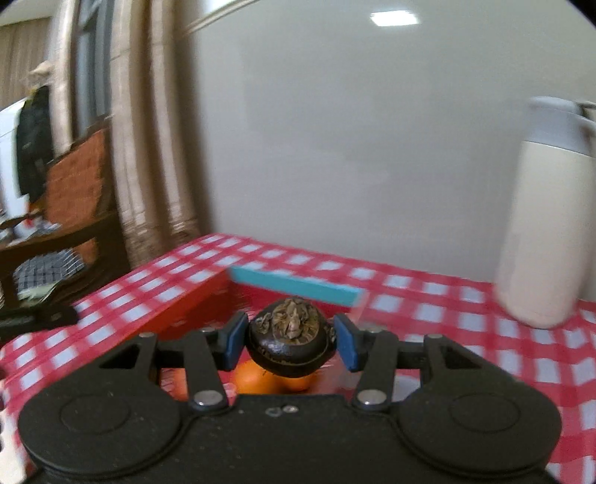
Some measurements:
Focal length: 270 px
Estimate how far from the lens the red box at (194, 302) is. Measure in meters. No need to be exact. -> About 0.27 meters
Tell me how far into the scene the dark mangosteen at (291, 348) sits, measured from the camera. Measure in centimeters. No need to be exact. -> About 11 centimeters
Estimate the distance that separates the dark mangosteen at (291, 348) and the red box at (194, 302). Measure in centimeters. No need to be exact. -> About 19 centimeters
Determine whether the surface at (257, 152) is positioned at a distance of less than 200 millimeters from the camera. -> No
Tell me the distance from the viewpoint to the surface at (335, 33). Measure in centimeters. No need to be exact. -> About 34 centimeters
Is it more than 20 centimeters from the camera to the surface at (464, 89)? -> Yes
